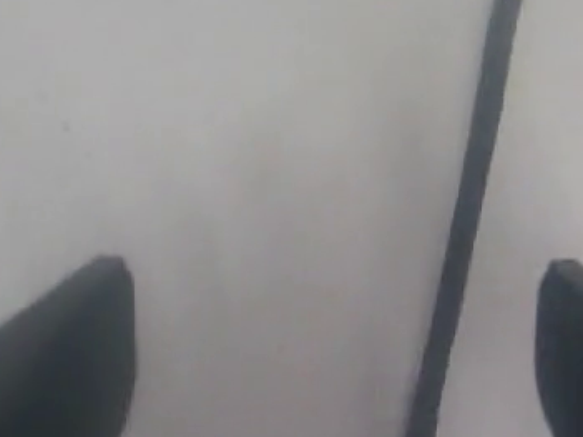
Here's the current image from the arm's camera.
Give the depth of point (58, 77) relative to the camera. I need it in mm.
213 millimetres

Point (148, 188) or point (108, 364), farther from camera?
point (148, 188)

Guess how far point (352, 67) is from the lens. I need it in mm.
210 millimetres

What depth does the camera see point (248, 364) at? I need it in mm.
213 millimetres

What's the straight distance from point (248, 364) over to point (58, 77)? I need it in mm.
88 millimetres

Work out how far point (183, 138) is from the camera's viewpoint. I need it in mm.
213 millimetres

